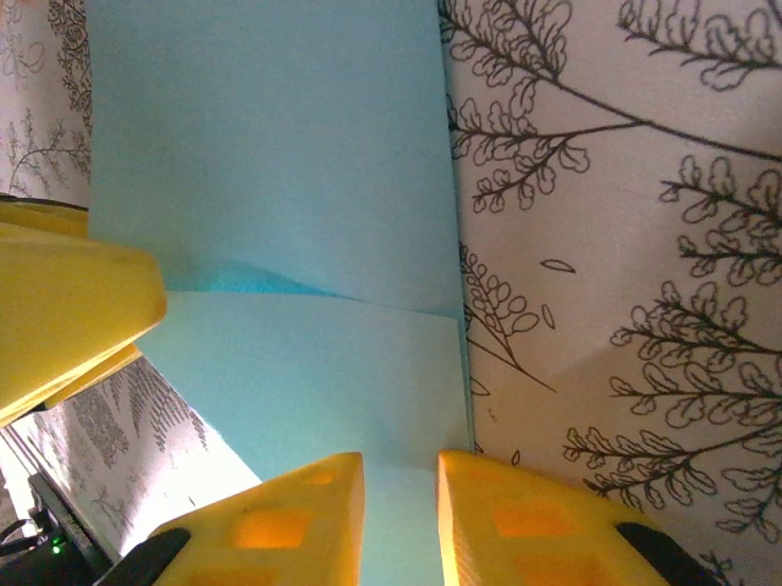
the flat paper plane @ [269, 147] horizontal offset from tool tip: Left by 2.6 cm
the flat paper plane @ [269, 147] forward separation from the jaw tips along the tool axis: 2.9 cm
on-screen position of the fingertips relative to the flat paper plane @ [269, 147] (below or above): Below
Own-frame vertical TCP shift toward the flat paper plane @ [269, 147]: Up
